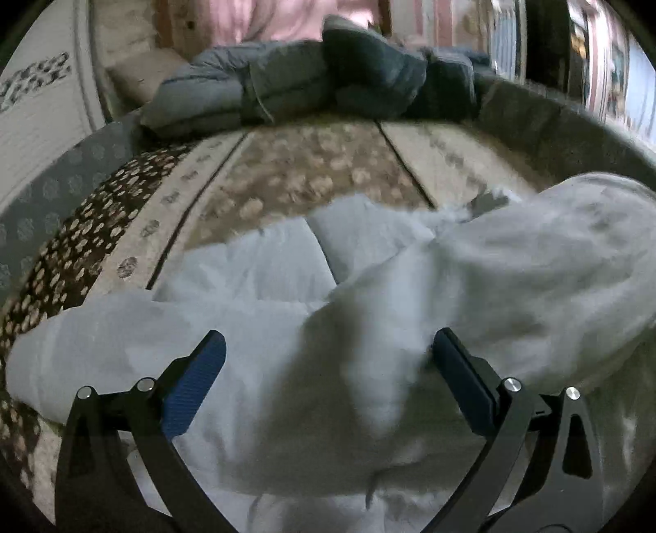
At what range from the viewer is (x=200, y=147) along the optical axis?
698 mm

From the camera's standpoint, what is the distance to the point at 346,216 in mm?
266

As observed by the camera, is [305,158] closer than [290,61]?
Yes

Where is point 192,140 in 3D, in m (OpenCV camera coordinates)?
(-0.531, -0.481, 0.797)

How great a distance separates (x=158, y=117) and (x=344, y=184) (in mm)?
968

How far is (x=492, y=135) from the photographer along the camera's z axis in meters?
0.615

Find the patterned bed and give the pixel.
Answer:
[311,176]

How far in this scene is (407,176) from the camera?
1.428 feet

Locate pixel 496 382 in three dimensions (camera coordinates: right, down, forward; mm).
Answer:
(58, 41, 66)

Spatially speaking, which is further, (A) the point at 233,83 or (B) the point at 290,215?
(A) the point at 233,83

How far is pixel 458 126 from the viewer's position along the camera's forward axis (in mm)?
696

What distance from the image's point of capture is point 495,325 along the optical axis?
11.0 centimetres

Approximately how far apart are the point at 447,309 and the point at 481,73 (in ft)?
3.538

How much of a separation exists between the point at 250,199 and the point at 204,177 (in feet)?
0.676

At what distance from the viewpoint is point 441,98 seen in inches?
26.43

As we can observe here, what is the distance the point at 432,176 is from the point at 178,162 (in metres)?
0.705

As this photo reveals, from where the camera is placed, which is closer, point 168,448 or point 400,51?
point 168,448

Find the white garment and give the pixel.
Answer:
[286, 328]

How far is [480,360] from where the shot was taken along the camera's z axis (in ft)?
0.261
